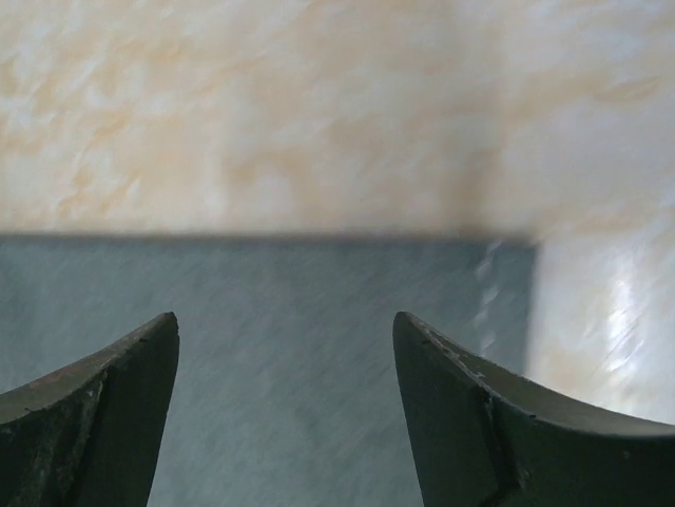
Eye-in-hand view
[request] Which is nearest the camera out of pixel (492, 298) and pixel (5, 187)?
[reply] pixel (492, 298)
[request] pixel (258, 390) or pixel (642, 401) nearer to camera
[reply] pixel (642, 401)
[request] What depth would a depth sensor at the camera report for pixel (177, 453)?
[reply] about 29.7 centimeters
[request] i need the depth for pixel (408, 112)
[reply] about 21.8 centimeters
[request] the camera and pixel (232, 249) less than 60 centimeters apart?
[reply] yep
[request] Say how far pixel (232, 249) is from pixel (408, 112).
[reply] about 12.2 centimeters
